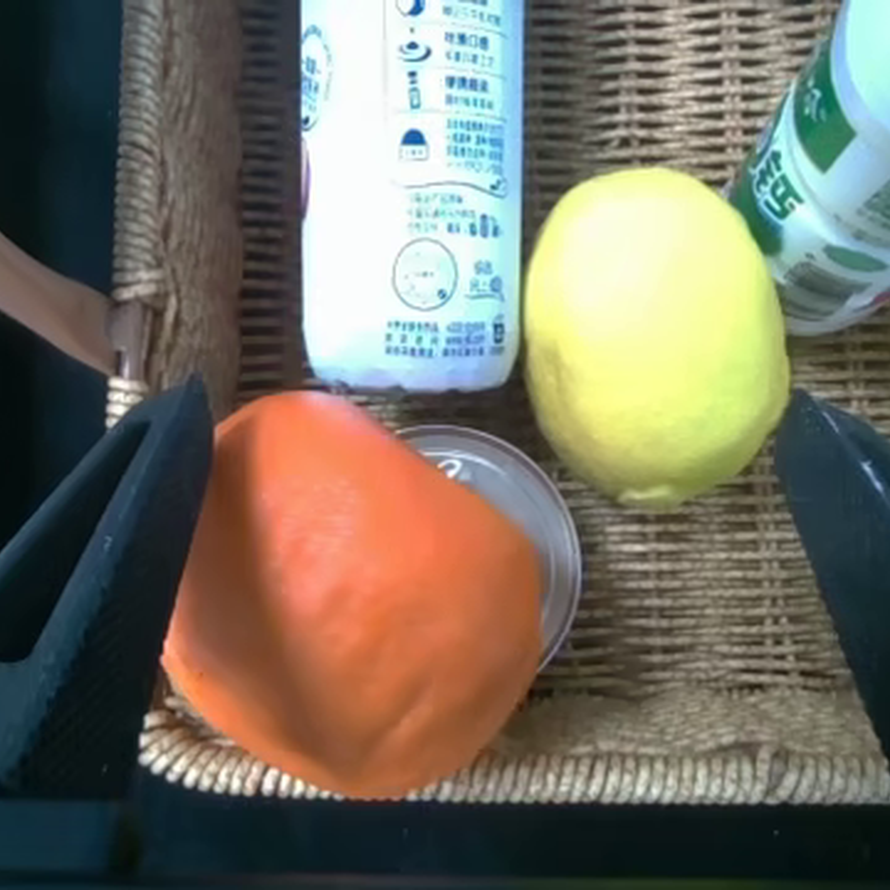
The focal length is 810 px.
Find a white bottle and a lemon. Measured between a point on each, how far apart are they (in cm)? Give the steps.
White bottle: pixel (411, 186), depth: about 16.2 cm
Lemon: pixel (651, 334), depth: about 17.3 cm
Offset across the image: about 5.9 cm
Depth offset = 17.3 - 16.2 = 1.1 cm
Straight-line distance = sqrt(offset across the image^2 + depth offset^2) = sqrt(5.9^2 + 1.1^2) = 6.0 cm
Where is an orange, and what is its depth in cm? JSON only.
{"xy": [354, 594], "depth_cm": 11.6}
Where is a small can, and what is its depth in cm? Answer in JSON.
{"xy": [515, 483], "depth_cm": 18.5}
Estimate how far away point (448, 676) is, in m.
0.12
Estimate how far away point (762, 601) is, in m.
0.22
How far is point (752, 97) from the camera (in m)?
0.24
